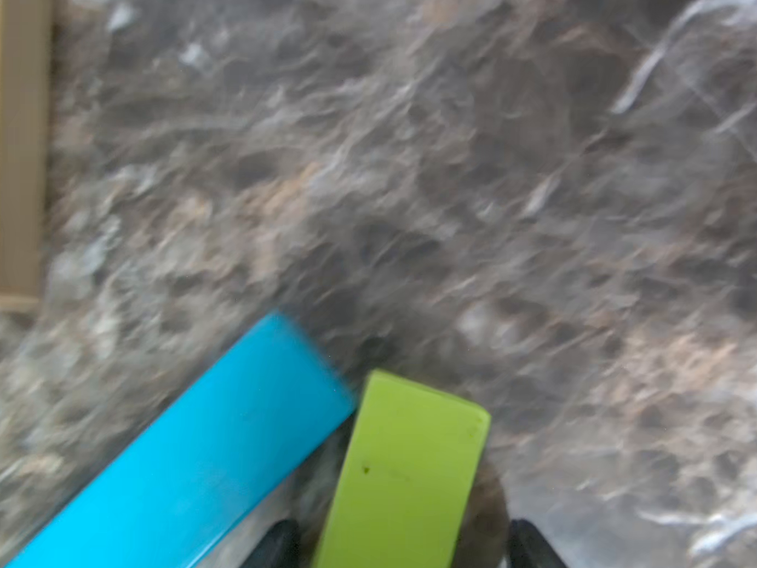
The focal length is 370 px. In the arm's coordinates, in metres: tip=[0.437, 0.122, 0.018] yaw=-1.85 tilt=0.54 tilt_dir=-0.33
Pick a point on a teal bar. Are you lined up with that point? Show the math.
Teal bar: at (176, 488)
Where the gripper would land: (402, 535)
Gap right in the image ≈ -0.052 m
Gap up in the image ≈ 0.014 m
Image right, in the arm's axes = (cos(yaw), sin(yaw)) = (cos(-1.85), sin(-1.85)) = (-0.276, -0.961)
Image up, in the arm's axes = (-sin(yaw), cos(yaw)) = (0.961, -0.276)
Move = gap right * image right + gap up * image up = -0.052 * (-0.276, -0.961) + 0.014 * (0.961, -0.276) = (0.028, 0.046) m
New position = tip + move = (0.437, 0.122) + (0.028, 0.046) = (0.465, 0.168) m
Distance to move = sqrt(0.028^2 + 0.046^2) = 0.054 m
Lined up (within 0.02 m)? 0.054 >= 0.02, so no
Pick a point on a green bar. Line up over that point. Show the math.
Green bar: at (402, 488)
Where the gripper would land: (402, 535)
Gap right in the image ≈ 0.000 m
Gap up in the image ≈ 0.016 m
Image right, in the arm's axes = (cos(yaw), sin(yaw)) = (cos(-1.85), sin(-1.85)) = (-0.276, -0.961)
Image up, in the arm's axes = (-sin(yaw), cos(yaw)) = (0.961, -0.276)
Move = gap right * image right + gap up * image up = 0.000 * (-0.276, -0.961) + 0.016 * (0.961, -0.276) = (0.015, -0.004) m
New position = tip + move = (0.437, 0.122) + (0.015, -0.004) = (0.452, 0.118) m
Distance to move = sqrt(0.015^2 + (-0.004)^2) = 0.016 m
Lined up before moving (within 0.02 m)? 0.016 < 0.02, so yes
